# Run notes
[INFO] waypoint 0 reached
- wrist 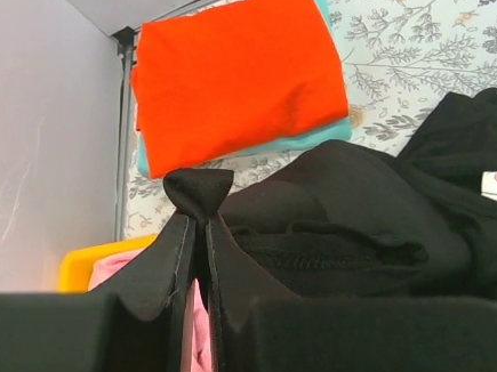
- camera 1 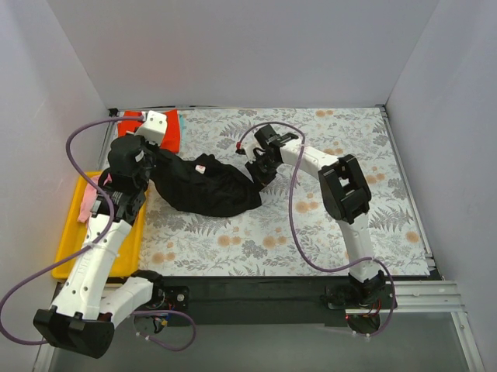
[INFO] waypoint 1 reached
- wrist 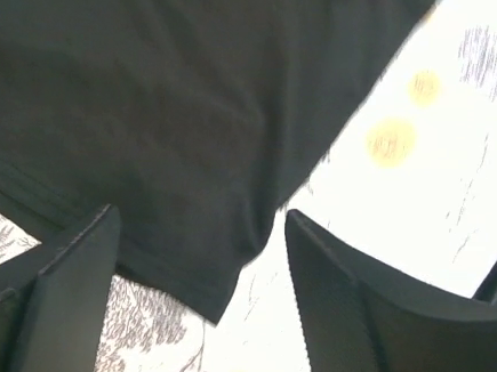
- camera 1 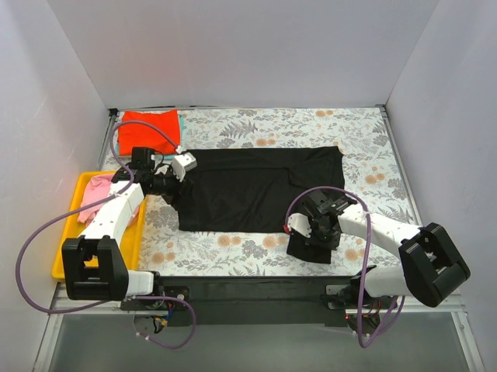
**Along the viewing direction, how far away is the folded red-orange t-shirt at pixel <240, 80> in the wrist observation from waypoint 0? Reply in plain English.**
The depth is 0.470 metres.

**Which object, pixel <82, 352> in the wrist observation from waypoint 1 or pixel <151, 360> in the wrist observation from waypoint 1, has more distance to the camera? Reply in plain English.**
Pixel <151, 360> in the wrist observation from waypoint 1 is further away.

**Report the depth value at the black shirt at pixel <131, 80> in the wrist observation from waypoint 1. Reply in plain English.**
Somewhere near 0.237 metres.

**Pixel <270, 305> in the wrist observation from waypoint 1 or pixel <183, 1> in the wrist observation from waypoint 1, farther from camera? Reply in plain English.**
Pixel <270, 305> in the wrist observation from waypoint 1 is farther.

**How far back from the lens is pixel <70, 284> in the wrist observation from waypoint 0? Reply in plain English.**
It's about 0.484 metres away.

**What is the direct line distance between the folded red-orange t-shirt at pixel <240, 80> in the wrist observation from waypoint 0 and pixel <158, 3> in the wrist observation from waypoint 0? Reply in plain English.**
Roughly 0.279 metres.

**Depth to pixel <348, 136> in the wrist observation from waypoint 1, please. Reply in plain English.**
0.277 metres from the camera.

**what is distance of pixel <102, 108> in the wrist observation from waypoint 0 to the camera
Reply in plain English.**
The camera is 0.639 metres from pixel <102, 108> in the wrist observation from waypoint 0.

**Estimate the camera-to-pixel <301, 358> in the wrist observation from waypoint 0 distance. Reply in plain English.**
Estimated at 0.031 metres.

